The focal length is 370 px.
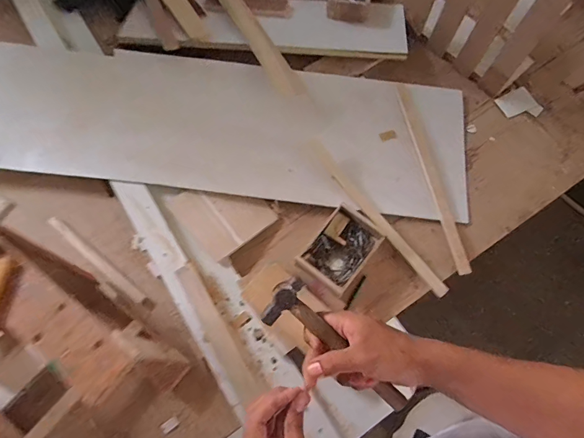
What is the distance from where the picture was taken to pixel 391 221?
0.717m

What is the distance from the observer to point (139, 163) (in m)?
0.751

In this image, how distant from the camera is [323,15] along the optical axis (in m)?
0.880

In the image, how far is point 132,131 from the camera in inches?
30.16

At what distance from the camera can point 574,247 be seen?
5.111 ft

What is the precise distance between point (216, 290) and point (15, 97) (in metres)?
0.618

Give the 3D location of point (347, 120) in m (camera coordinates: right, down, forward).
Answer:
(0.117, -0.207, 0.784)

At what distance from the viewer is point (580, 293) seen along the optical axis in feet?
5.261

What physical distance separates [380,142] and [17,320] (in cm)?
66.9

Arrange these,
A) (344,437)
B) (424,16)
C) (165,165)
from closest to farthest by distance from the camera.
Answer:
1. (344,437)
2. (165,165)
3. (424,16)

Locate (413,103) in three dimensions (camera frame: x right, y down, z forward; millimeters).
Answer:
(259, -246, 794)

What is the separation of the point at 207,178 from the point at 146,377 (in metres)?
0.377

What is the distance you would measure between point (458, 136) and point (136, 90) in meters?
0.687

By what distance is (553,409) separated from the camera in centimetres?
36.8

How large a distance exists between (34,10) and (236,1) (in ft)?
1.552

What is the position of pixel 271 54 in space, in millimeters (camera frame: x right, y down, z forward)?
(-44, -350, 794)

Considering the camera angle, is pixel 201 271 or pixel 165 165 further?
pixel 165 165

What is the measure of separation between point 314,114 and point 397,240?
308mm

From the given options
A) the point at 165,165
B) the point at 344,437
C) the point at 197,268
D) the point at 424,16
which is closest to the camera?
the point at 344,437

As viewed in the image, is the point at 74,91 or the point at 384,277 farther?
the point at 74,91

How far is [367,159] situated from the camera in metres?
0.763

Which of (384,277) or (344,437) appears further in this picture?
(384,277)

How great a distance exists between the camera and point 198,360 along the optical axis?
0.636m
